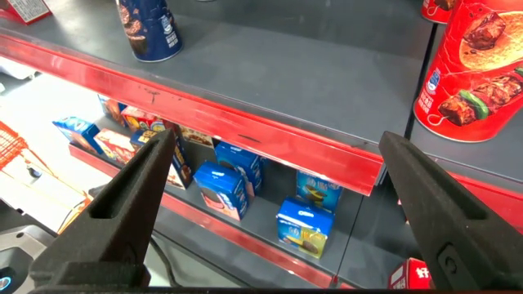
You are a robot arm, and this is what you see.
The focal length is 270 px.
How wide is the cracker box @ (306, 221), so I know how far to open the claw? No need to be exact. Reply in plain English. Answer: Roughly 4 inches.
